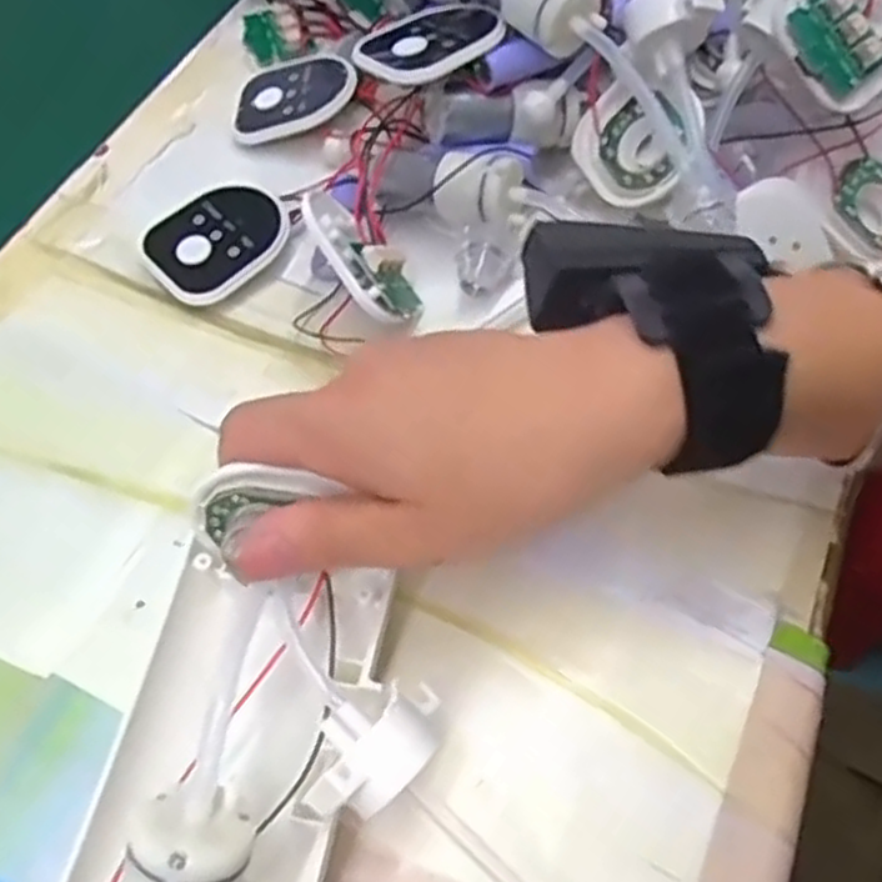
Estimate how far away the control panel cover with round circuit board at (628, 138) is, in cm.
34.2
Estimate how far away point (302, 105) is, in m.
0.404
